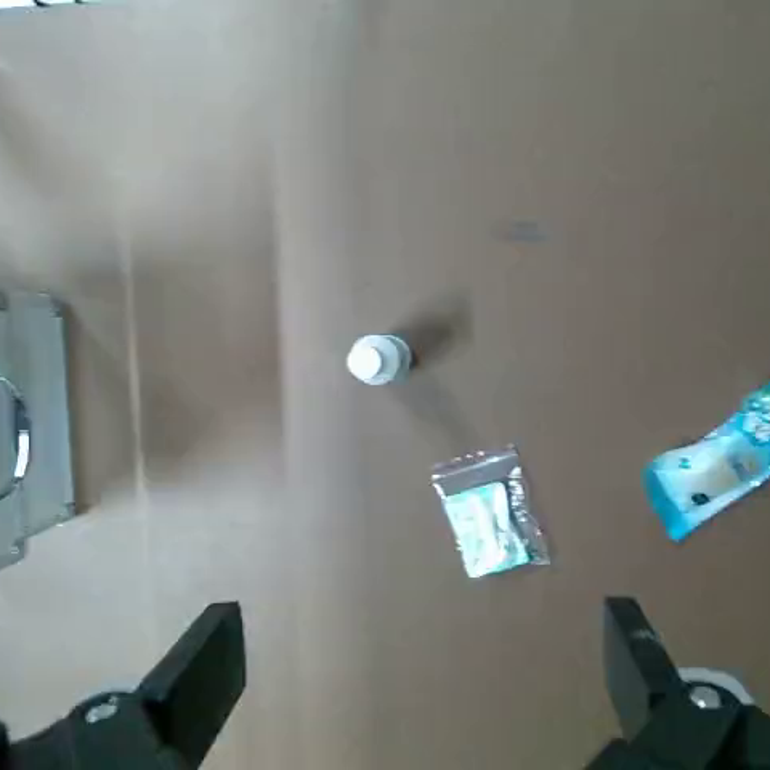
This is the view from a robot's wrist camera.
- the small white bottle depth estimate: 0.549 m.
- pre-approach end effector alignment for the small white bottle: Left: 0.065 m, up: 0.033 m.
